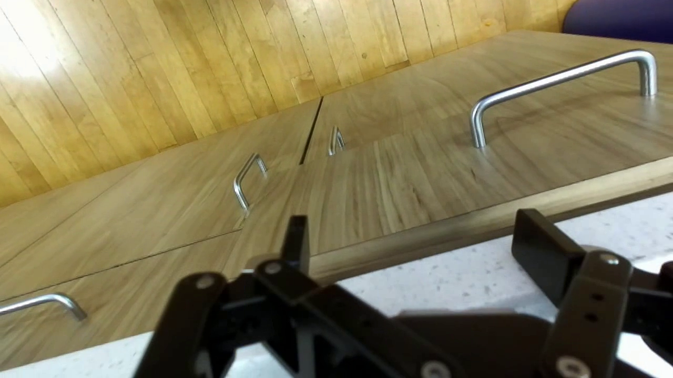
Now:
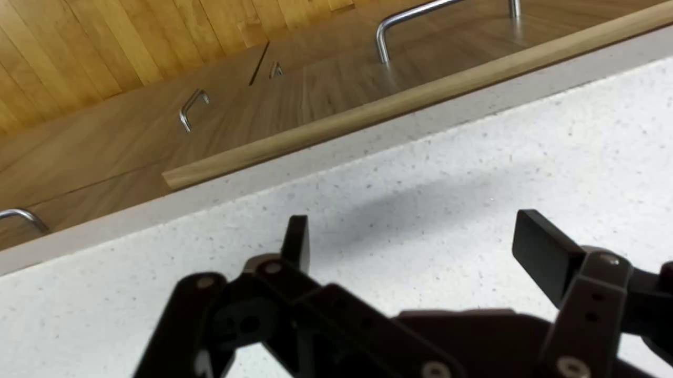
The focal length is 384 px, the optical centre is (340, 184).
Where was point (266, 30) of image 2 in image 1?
[319, 85]
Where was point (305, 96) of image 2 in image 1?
[385, 186]
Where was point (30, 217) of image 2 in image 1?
[69, 304]
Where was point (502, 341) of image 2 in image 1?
on the gripper
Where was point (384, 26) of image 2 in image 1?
[481, 108]
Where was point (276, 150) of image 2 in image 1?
[355, 262]
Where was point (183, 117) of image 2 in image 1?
[237, 187]
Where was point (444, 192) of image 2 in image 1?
hidden
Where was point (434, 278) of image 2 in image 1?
out of view
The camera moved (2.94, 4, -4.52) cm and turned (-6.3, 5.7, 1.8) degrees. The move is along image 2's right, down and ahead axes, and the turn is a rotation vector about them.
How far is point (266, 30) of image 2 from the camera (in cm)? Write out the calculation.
Same point in image 1: (319, 85)
Lens distortion: small
Corrected for the turn = (319, 85) rotated by (6.3, -5.7, -1.8) degrees = (275, 38)
Shift in x = 275 - 266 = 9 px, too small to triangulate
Depth ≈ 95.1 cm
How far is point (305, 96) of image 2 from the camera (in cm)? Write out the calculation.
Same point in image 1: (385, 186)
Lens distortion: small
Corrected for the turn = (385, 186) rotated by (6.3, -5.7, -1.8) degrees = (346, 143)
Shift in y = 143 - 96 = 47 px
Pixels from centre = 143 - 184 = -41 px
Depth = (focal length × move down - pixels from centre × move ahead) / shift = (384 × 4 - (-41) × (-4.52)) / 47 = (1536 - 185.32) / 47 = 1350.68 / 47 = 28.7 cm
